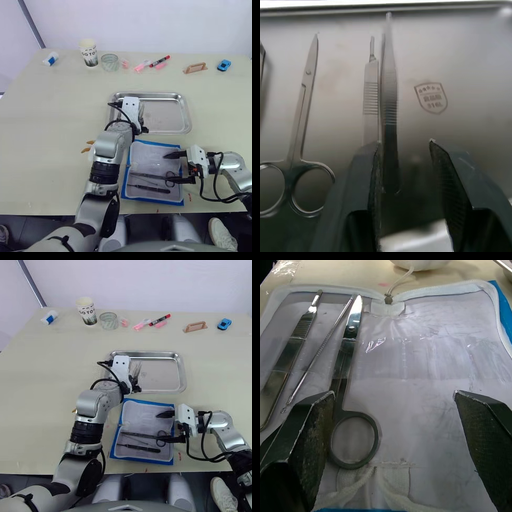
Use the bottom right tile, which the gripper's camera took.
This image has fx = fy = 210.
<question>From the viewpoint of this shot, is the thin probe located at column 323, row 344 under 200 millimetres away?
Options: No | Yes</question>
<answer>Yes</answer>
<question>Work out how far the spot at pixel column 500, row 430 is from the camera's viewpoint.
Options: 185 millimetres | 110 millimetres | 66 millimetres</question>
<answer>66 millimetres</answer>
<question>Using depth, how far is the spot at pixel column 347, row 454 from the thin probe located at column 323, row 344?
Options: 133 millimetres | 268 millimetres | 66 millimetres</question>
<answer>66 millimetres</answer>
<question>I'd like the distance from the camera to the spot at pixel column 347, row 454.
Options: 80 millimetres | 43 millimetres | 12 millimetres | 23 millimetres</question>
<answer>80 millimetres</answer>
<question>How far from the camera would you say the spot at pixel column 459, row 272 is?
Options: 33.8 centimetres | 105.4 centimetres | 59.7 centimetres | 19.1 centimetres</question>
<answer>19.1 centimetres</answer>
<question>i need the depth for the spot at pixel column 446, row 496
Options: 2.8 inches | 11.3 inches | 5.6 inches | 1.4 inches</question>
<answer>2.8 inches</answer>
